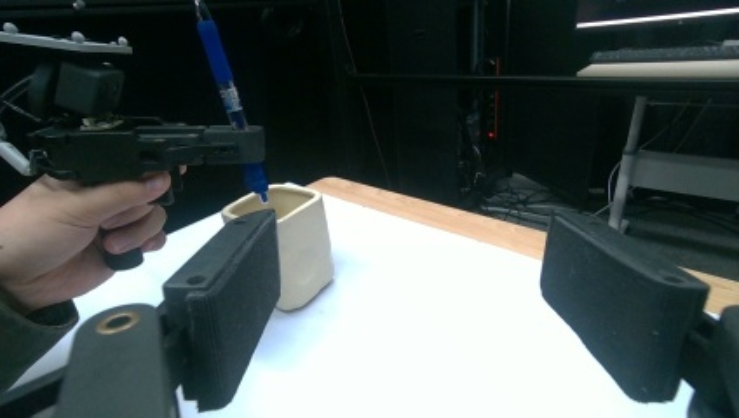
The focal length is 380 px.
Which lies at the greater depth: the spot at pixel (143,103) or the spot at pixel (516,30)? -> The spot at pixel (516,30).
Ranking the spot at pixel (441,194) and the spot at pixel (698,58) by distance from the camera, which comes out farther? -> The spot at pixel (441,194).
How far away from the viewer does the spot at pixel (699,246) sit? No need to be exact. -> Approx. 1.6m.
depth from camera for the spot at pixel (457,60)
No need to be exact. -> Approx. 1.5m.
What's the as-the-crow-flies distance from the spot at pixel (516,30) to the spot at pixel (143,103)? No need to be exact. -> Approx. 1.6m.
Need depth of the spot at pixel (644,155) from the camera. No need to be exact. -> Approx. 1.5m.
